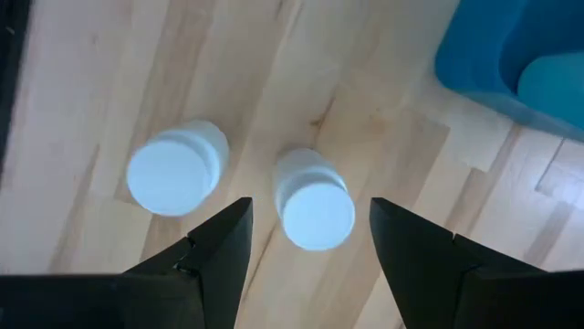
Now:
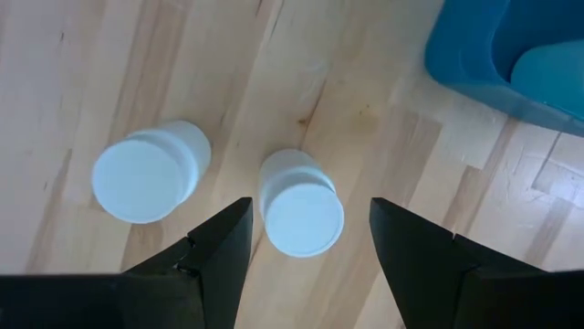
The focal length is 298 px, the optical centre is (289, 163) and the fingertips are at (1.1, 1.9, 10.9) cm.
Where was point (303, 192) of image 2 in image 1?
[317, 190]
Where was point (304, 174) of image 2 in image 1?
[317, 173]
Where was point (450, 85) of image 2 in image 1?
[458, 91]
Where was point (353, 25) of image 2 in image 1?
[367, 31]
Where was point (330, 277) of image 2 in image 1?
[339, 270]
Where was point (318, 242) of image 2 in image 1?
[331, 237]
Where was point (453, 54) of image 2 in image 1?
[462, 63]
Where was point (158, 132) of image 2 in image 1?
[183, 132]
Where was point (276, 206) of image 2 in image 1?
[292, 203]
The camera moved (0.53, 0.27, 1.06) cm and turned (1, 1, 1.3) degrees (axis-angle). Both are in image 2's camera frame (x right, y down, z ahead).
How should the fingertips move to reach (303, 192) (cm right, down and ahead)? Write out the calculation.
In image 1: (317, 190)
Lens distortion: small
Without the rotation = (317, 190) rotated by (-1, -1, -1.3) degrees = (312, 195)
Parallax in x = 312 − 303 = 9 px, too small to triangulate
Depth by eye ≈ 12.3 cm
Right of the camera = (x − centre x) × depth / focal length = (303 − 289) × 12.3 / 298 = 0.6 cm
Down from the camera = (y − centre y) × depth / focal length = (192 − 163) × 12.3 / 298 = 1.2 cm
From the fingertips = (right, down, depth) − fingertips = (0.6, 1.2, 12.3) − (1.1, 1.9, 10.9) = (-0.5, -0.7, 1.4) cm
Between the fingers? no
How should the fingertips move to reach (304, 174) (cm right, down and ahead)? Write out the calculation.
In image 1: (317, 173)
Lens distortion: small
Without the rotation = (317, 173) rotated by (-1, -1, -1.3) degrees = (312, 178)
Parallax in x = 312 − 304 = 8 px, too small to triangulate
Depth by eye ≈ 13.4 cm
Right of the camera = (x − centre x) × depth / focal length = (304 − 289) × 13.4 / 298 = 0.7 cm
Down from the camera = (y − centre y) × depth / focal length = (174 − 163) × 13.4 / 298 = 0.5 cm
From the fingertips = (right, down, depth) − fingertips = (0.7, 0.5, 13.4) − (1.1, 1.9, 10.9) = (-0.4, -1.4, 2.5) cm
Between the fingers? no
